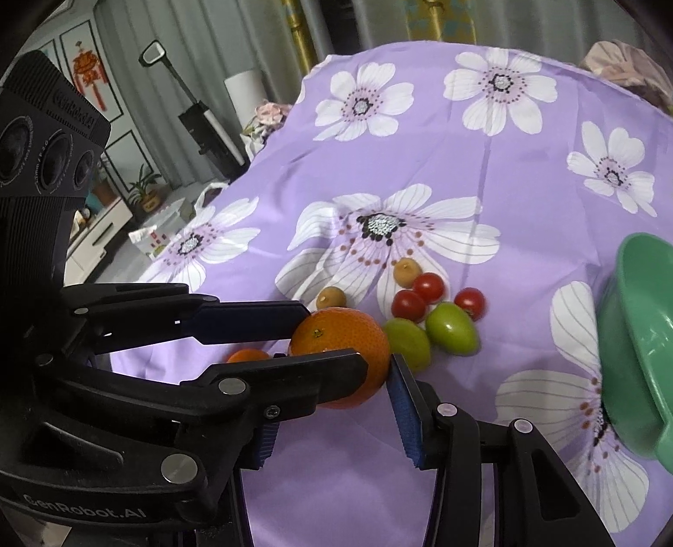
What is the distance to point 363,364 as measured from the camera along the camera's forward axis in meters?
0.084

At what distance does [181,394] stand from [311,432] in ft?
0.499

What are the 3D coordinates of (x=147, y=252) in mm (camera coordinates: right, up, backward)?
(-678, 87, -782)

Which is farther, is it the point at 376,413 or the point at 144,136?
the point at 144,136

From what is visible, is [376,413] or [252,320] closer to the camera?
[252,320]

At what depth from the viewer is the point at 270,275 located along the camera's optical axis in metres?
0.295

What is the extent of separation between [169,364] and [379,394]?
0.218 meters

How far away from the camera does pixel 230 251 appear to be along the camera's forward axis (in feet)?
1.157

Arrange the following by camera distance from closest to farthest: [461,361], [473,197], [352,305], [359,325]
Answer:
1. [359,325]
2. [461,361]
3. [352,305]
4. [473,197]

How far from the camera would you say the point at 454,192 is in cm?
32.8

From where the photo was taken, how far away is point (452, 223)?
259 mm

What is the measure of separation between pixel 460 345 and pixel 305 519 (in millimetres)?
166

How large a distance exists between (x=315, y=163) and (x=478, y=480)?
1.680 feet

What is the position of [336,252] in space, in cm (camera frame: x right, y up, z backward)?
(0.0, 2.2, -28.3)

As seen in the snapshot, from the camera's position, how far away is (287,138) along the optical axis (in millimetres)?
621

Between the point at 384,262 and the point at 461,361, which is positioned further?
the point at 384,262

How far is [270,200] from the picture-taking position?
40.8cm

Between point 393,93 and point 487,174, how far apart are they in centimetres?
31.6

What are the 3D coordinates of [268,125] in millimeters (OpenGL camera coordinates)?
(-196, 434, -677)

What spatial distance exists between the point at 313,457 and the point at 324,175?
407 millimetres

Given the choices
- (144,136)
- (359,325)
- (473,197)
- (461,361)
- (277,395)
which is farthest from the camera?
(144,136)

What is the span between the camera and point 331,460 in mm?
151

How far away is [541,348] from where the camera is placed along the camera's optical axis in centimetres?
15.6
